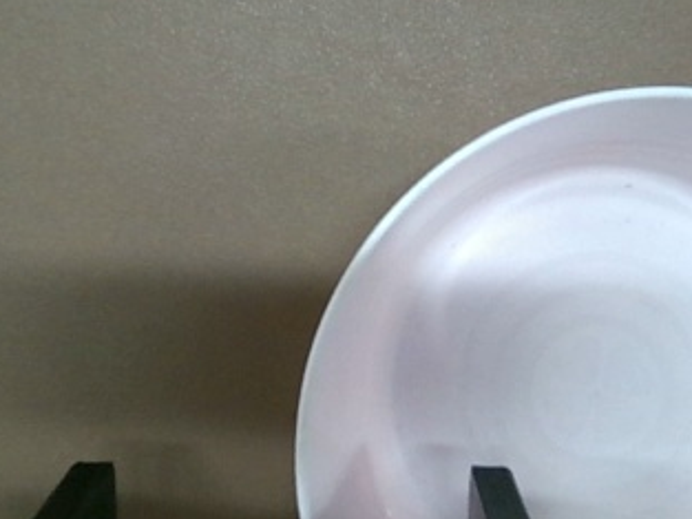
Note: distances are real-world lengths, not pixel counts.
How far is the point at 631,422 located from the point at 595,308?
25 millimetres

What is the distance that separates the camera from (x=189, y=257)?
17.9 centimetres

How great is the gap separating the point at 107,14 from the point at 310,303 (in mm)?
74

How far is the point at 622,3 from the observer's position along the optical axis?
0.17 m

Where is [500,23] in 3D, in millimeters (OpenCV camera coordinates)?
(32, -49, 173)

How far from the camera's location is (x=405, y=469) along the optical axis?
175 mm

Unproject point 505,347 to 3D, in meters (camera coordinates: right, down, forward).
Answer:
(0.032, 0.018, 0.176)

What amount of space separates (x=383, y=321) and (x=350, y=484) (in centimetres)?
3.1

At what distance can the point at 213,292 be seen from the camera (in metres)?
0.18

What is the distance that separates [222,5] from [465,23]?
0.165ft

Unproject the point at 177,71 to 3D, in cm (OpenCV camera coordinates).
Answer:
(-3.5, -3.9, 17.5)

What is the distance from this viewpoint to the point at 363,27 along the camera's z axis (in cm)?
17.3

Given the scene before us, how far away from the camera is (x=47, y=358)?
0.18m

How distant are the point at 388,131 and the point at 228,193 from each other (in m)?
0.04

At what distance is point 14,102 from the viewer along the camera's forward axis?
0.578ft

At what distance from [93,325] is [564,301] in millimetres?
97

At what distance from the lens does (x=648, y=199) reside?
0.554 feet

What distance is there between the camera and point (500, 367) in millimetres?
176
